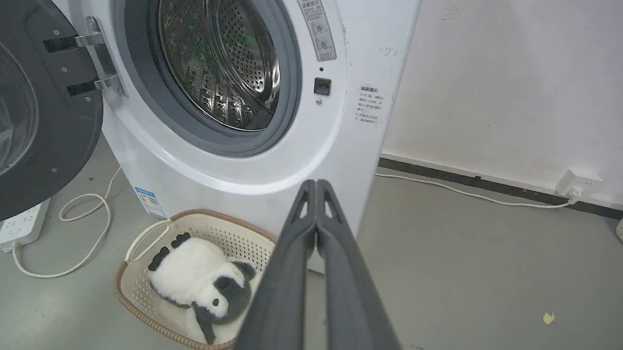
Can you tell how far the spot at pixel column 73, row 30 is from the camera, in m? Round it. I'd say 0.37 metres.
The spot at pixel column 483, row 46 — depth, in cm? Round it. About 65 centimetres.
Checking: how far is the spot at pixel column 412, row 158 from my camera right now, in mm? Maybe 910 millimetres.
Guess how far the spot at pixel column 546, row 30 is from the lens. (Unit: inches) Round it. 23 inches from the camera.
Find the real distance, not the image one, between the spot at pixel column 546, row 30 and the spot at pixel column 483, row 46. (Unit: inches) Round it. My estimate is 6 inches.
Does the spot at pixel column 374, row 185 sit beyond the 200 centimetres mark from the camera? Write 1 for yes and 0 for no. 0
